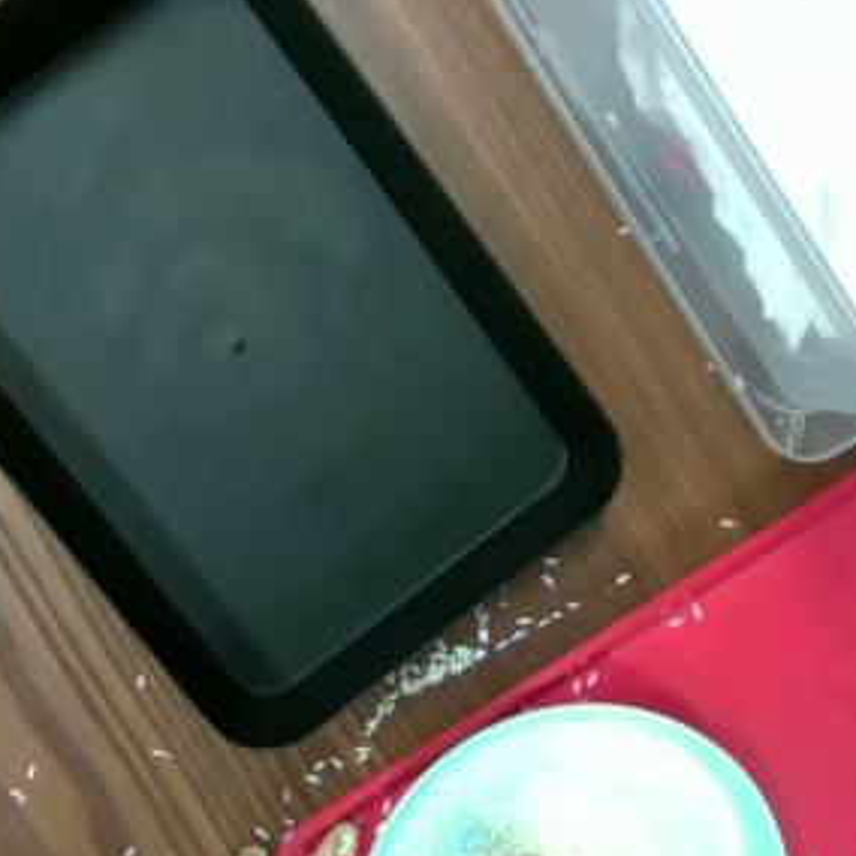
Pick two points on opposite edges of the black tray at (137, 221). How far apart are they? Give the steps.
Real size ~ 20.6 cm
Edge pixels: (10, 474), (420, 167)
Size in the image = sqrt((420 - 10)**2 + (474 - 167)**2) = 512 px
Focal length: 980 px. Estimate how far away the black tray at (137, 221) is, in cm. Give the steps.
Distance from the camera = focal length * real size / size in the image = 980 * 20.6 / 512 = 39.4 cm
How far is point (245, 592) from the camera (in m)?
0.406
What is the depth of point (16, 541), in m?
0.396
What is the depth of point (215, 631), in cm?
40.7
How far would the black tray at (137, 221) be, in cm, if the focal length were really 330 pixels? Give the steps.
Distance from the camera = focal length * real size / size in the image = 330 * 20.6 / 512 = 13.3 cm
